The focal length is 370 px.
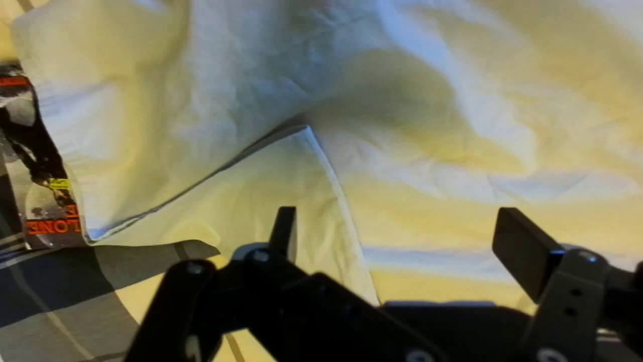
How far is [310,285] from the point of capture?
9.3cm

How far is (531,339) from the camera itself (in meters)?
0.073

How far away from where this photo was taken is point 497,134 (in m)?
0.281

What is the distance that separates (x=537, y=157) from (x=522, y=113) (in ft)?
0.116

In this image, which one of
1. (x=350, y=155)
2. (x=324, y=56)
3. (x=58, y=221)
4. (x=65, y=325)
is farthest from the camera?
(x=65, y=325)

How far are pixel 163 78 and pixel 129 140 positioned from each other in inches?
3.14

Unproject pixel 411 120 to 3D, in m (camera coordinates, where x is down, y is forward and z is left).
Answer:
(-0.048, 0.285, -0.067)

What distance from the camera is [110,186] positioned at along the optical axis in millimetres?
344

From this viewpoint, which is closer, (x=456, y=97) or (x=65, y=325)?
(x=456, y=97)

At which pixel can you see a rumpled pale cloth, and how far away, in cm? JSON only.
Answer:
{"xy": [402, 125], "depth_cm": 28.5}

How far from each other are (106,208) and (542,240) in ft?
1.161

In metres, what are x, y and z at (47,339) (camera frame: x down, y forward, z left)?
(0.172, 0.404, 0.302)

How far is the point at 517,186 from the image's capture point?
28.8cm

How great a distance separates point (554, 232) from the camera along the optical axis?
11.56 inches

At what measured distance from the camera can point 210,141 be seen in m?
0.286

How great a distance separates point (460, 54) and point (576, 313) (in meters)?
0.233

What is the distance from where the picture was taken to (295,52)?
268 mm

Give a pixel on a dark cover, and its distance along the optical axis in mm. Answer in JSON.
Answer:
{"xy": [43, 201], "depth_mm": 353}

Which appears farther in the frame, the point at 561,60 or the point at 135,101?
the point at 135,101
